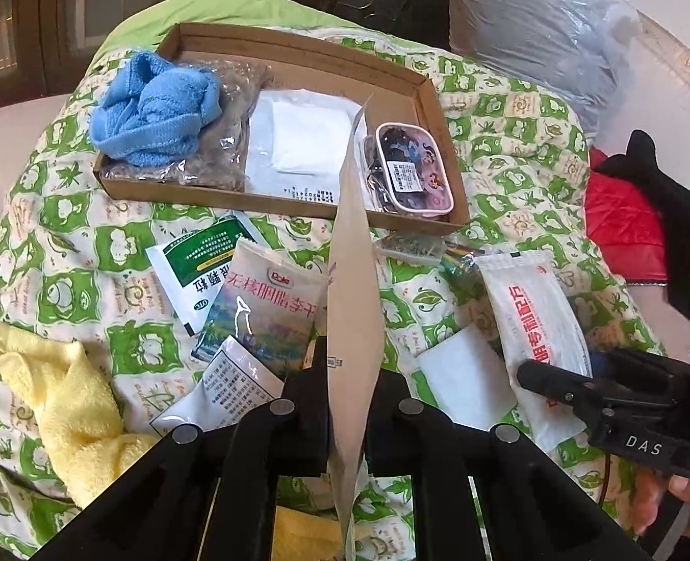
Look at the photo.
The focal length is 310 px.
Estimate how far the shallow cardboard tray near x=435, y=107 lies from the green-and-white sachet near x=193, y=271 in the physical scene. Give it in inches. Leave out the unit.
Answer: 12
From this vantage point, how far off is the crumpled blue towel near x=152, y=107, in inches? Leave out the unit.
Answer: 6
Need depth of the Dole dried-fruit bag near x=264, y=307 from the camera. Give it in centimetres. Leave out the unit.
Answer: 19
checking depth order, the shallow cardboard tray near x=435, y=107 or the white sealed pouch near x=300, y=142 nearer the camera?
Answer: white sealed pouch
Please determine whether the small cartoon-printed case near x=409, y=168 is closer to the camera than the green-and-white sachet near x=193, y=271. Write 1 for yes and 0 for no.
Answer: 0
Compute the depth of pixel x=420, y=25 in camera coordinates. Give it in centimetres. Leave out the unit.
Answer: 80
